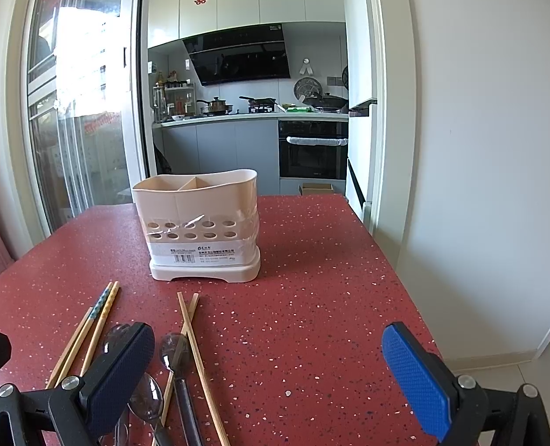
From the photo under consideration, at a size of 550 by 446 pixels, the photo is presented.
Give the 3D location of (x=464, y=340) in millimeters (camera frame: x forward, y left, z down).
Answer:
(599, -569, 332)

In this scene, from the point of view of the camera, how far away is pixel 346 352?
0.749 ft

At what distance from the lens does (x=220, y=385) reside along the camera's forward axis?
19.6cm

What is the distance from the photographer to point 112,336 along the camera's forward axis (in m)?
0.237

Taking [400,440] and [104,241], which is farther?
[104,241]

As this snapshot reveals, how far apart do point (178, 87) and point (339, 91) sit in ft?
5.079

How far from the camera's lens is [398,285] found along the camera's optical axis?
0.321 meters

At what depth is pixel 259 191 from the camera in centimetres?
220.4

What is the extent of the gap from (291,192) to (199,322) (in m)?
1.928

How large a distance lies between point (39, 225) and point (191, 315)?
119.4 cm

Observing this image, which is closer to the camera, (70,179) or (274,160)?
(70,179)

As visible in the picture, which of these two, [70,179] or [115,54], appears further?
[70,179]

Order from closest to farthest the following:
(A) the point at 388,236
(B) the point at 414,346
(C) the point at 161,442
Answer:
(B) the point at 414,346, (C) the point at 161,442, (A) the point at 388,236

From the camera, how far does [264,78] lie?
2260 millimetres

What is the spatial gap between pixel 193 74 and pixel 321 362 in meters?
2.845

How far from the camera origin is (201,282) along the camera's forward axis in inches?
13.45

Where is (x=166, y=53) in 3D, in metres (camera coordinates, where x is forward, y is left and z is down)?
(2.249, 1.097, -1.801)

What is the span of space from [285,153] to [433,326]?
5.499ft

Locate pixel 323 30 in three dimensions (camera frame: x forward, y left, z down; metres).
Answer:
(1.887, -0.426, -1.685)

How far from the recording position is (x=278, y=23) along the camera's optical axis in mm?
1753

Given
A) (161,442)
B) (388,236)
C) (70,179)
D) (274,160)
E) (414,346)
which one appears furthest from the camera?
(274,160)

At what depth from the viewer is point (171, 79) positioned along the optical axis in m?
2.378

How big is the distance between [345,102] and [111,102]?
1726 millimetres
